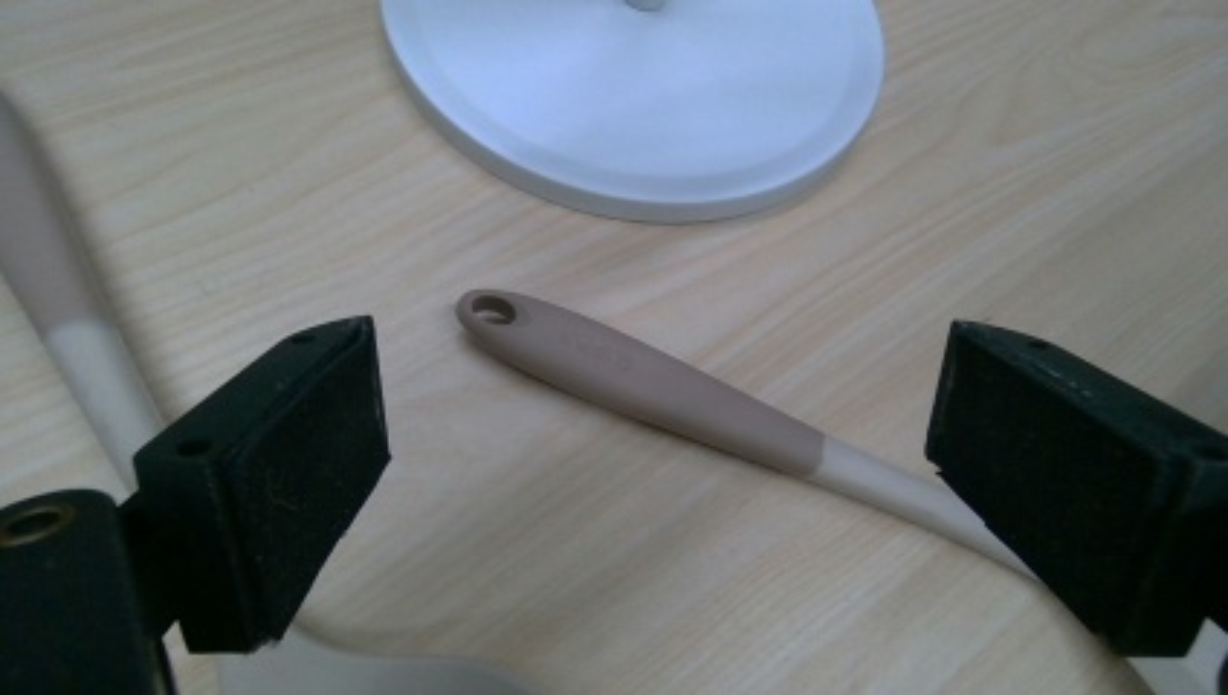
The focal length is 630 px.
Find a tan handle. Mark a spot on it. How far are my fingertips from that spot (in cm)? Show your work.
Where the fingertips would meet: pixel (670, 384), depth ≈ 11.2 cm
Tan handle: pixel (540, 337), depth ≈ 18.6 cm
Forward = object depth - fingertip depth = 18.6 - 11.2 = 7.4 cm
Right of the fingertips ≈ -3.1 cm
Down from the fingertips ≈ -0.9 cm
Total distance = sqrt(forward^2 + right^2 + down^2) = sqrt(7.4^2 + (-3.1)^2 + (-0.9)^2) = 8.1 cm
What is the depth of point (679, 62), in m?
0.25
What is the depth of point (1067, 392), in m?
0.07
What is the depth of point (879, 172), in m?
0.25
